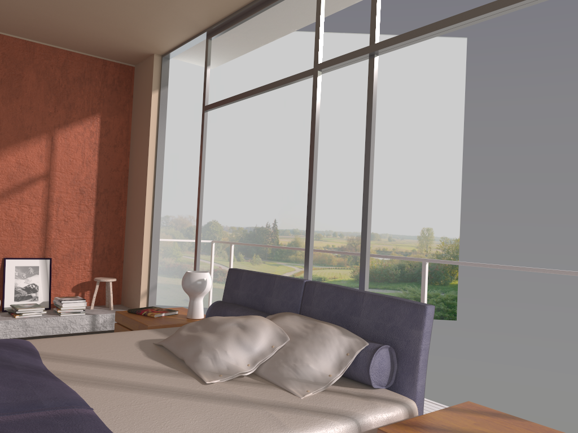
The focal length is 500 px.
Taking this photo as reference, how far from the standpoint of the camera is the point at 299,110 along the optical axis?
22604 mm

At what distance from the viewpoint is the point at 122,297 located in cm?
596

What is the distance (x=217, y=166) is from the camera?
2262 centimetres

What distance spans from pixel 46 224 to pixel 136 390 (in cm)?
407

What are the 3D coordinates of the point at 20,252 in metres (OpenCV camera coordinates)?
(-2.85, 0.38, 5.32)

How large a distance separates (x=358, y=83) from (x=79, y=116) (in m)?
18.4

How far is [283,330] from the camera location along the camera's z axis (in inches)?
96.3

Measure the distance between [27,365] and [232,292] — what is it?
1427mm

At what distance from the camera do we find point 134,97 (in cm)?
601

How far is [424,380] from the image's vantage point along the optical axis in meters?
2.19

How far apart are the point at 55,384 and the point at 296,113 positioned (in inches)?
840

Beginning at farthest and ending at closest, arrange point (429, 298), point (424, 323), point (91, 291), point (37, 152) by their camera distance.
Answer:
point (429, 298), point (91, 291), point (37, 152), point (424, 323)

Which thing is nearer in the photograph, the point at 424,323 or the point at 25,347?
the point at 424,323

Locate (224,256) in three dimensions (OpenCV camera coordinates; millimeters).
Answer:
(-2902, 1787, 22477)

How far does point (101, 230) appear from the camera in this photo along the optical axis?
19.1 ft

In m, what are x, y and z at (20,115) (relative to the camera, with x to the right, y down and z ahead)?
(-2.85, -1.07, 5.30)

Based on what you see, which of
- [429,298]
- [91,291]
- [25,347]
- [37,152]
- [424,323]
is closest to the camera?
[424,323]

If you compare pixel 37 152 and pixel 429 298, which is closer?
pixel 37 152

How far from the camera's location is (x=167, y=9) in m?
4.45

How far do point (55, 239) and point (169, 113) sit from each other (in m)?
18.2

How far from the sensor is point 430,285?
875 inches

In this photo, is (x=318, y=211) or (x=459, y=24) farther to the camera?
(x=318, y=211)

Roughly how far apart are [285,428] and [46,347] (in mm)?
1557
